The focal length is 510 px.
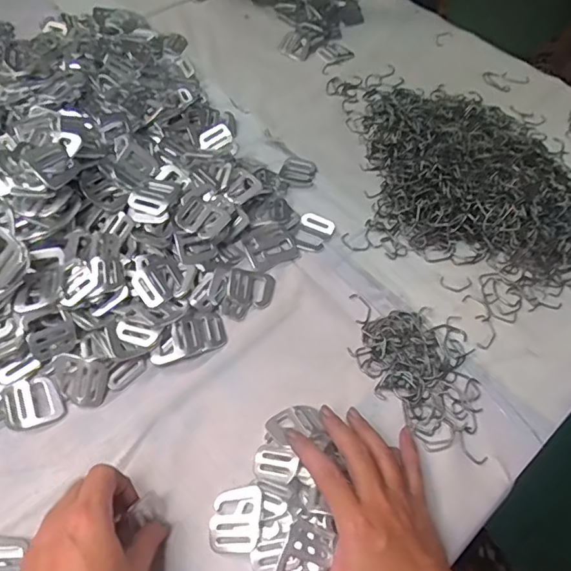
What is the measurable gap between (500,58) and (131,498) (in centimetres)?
73.7

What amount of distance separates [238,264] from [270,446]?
18.2 centimetres

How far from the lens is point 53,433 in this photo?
0.41 metres

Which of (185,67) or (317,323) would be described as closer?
(317,323)

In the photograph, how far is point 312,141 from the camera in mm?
613

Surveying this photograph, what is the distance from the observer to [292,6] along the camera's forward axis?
78.7 cm

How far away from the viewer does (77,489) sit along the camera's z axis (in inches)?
13.03

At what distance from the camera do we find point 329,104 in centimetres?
66.2

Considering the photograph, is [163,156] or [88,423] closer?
[88,423]

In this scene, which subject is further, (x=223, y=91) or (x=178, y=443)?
(x=223, y=91)

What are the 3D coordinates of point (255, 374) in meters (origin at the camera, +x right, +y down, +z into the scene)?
(-0.027, 0.080, 0.456)

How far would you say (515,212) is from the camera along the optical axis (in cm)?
52.0

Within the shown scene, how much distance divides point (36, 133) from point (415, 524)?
469 millimetres

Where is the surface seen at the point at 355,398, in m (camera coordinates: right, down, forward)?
(0.061, 0.099, 0.447)

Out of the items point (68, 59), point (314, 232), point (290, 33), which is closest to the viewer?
point (314, 232)

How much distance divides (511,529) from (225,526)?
1171 mm

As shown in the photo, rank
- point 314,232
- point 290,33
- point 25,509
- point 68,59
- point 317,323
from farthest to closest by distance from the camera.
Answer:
point 290,33
point 68,59
point 314,232
point 317,323
point 25,509

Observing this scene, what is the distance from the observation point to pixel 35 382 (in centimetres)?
43.4

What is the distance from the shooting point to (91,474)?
341 mm

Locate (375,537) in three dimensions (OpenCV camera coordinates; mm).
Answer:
(60, 169, 341)

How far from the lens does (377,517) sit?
0.35 metres

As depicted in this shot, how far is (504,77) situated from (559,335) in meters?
0.40

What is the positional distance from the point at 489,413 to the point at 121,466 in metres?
0.31
